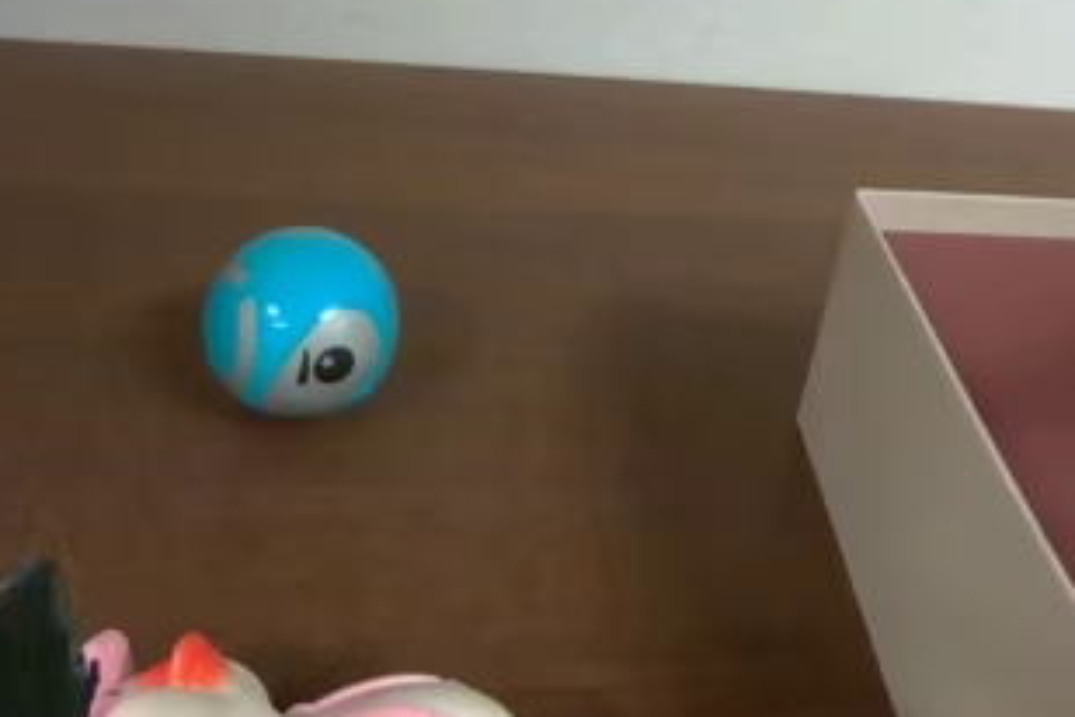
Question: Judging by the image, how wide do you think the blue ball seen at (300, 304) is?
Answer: Roughly 5.6 cm

